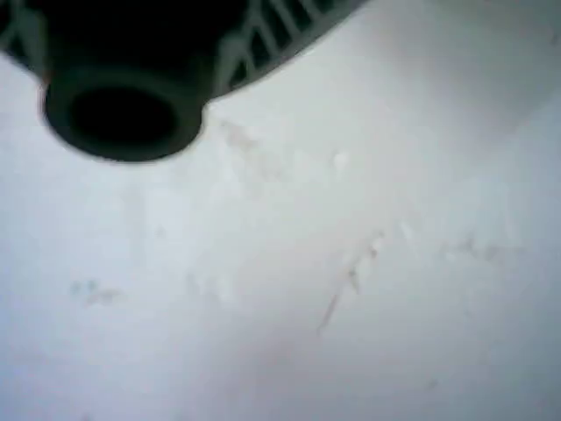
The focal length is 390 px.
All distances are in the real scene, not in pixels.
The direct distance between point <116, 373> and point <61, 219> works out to 9.1 cm.
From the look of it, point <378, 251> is 23.1 cm from the camera.
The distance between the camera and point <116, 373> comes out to 22.5 cm.
